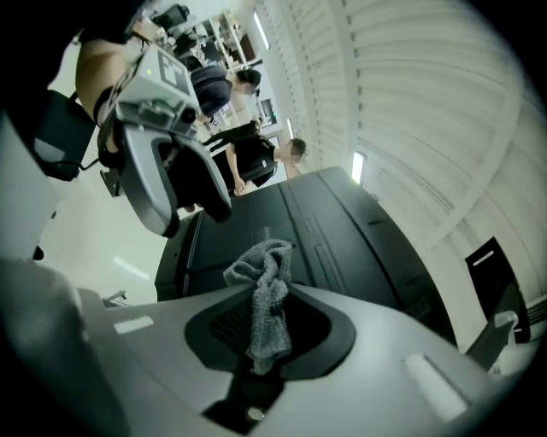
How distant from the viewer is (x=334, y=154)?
255.2cm

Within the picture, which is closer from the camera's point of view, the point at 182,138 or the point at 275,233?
the point at 182,138

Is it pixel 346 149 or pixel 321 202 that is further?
pixel 346 149

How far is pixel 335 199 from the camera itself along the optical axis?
1.124ft

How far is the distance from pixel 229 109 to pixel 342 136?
11.719ft

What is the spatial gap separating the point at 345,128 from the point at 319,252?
225.9 centimetres

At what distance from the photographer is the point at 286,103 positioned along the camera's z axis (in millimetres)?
3373

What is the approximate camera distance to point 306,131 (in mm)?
3265

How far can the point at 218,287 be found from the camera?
26.1cm

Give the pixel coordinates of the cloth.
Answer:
(267, 299)

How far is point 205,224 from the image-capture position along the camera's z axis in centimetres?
42.3

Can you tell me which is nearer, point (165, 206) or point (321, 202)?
point (165, 206)

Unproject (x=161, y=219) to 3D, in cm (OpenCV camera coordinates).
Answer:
(-6.5, 0.1, 6.2)

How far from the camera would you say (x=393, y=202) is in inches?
54.11

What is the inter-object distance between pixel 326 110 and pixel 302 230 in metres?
3.080

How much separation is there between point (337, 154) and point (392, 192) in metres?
1.529

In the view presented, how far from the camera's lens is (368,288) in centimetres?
18.0

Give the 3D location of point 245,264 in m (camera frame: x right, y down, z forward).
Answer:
(-0.026, 0.042, 0.112)
